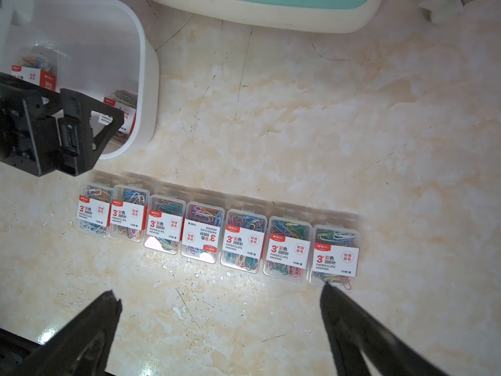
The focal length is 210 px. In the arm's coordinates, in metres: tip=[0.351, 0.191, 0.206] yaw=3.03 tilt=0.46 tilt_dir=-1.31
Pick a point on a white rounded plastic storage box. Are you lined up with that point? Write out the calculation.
White rounded plastic storage box: at (91, 32)
Where the gripper would land: (245, 219)
Gap right in the image: about -0.205 m
Gap up in the image: about 0.230 m
Image right, in the arm's axes = (cos(yaw), sin(yaw)) = (cos(3.03), sin(3.03)) = (-0.994, 0.111)
Image up, in the arm's axes = (-sin(yaw), cos(yaw)) = (-0.111, -0.994)
Move = gap right * image right + gap up * image up = -0.205 * (-0.994, 0.111) + 0.230 * (-0.111, -0.994) = (0.178, -0.251) m
New position = tip + move = (0.351, 0.191) + (0.178, -0.251) = (0.529, -0.060) m
Length of the move = sqrt(0.178^2 + (-0.251)^2) = 0.308 m
Lined up (within 0.02 m)? 0.308 >= 0.02, so no
